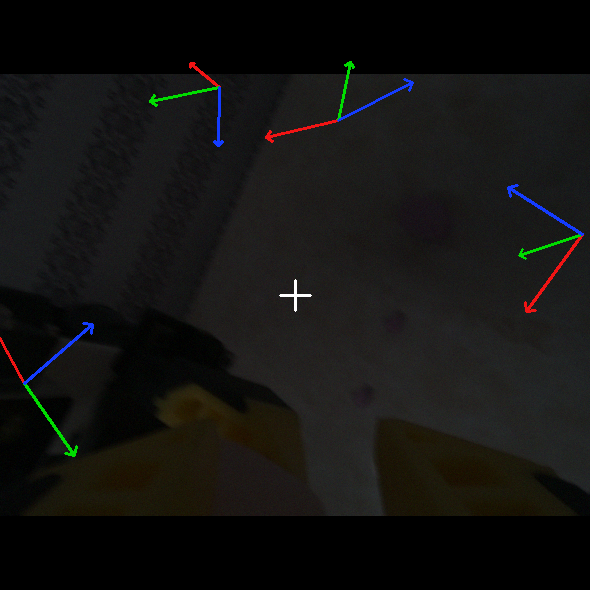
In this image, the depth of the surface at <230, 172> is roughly 718 mm.
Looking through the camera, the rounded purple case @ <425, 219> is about 384 mm away.
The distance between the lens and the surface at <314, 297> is 494 mm.
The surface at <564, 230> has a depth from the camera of 319 mm.
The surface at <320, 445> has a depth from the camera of 434 mm.
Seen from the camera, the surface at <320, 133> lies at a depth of 564 mm.
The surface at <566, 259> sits 313 mm from the camera.
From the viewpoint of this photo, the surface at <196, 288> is 760 mm away.
